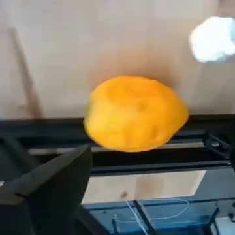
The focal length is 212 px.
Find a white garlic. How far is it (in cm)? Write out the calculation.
Position in the image: (216, 39)
Edges: (215, 16), (215, 62)
Apparent size = 62 − 16 = 46 px
Actual size ≈ 2.9 cm
Distance from the camera = focal length × actual size ÷ apparent size = 212 × 2.9 ÷ 46 = 13.4 cm
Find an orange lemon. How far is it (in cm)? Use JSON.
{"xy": [135, 122], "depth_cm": 13.9}
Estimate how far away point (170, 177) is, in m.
0.294
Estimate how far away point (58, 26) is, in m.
0.137
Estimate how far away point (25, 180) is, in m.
0.068
